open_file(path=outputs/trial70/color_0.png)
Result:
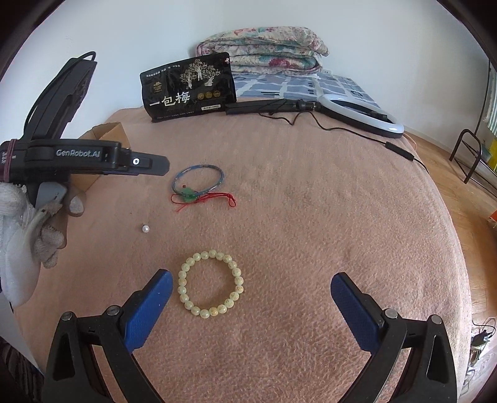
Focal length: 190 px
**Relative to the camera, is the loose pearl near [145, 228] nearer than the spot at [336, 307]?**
No

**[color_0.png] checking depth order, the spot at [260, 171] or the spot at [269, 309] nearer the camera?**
The spot at [269, 309]

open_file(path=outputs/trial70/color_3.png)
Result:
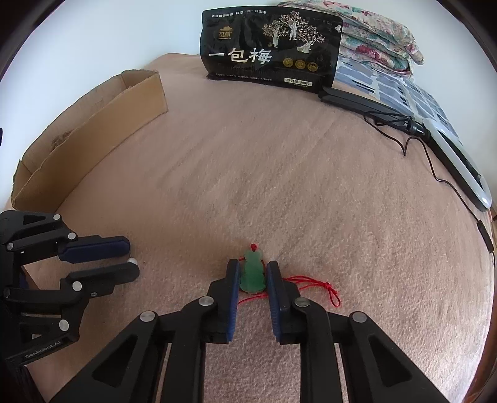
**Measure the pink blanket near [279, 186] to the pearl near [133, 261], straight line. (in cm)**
12.9 centimeters

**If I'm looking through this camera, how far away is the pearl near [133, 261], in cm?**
11.5 centimeters

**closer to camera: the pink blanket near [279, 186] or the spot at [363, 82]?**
The pink blanket near [279, 186]

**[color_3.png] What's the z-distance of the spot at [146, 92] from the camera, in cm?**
17.6 centimeters

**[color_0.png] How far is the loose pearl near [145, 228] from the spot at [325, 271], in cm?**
19.1 centimeters

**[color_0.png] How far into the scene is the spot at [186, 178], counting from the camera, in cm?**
24.8 centimeters

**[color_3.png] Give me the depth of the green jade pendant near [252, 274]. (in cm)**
11.8 centimeters

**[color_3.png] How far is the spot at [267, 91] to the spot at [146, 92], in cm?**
18.1 centimeters

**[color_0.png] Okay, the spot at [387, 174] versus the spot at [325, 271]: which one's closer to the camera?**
The spot at [325, 271]

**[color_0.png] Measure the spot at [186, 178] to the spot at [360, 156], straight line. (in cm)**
27.7 centimeters

